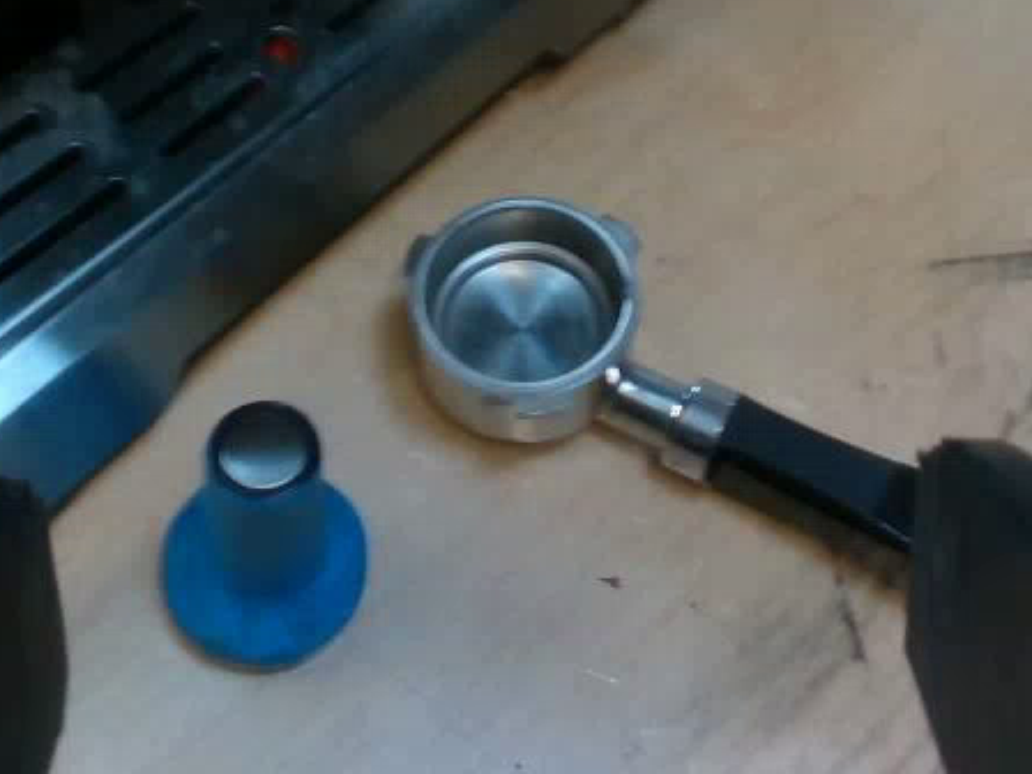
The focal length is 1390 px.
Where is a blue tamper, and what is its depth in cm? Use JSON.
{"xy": [266, 549], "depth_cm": 31.1}
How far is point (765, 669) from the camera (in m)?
0.35
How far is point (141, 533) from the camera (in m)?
0.36
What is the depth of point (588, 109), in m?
0.45
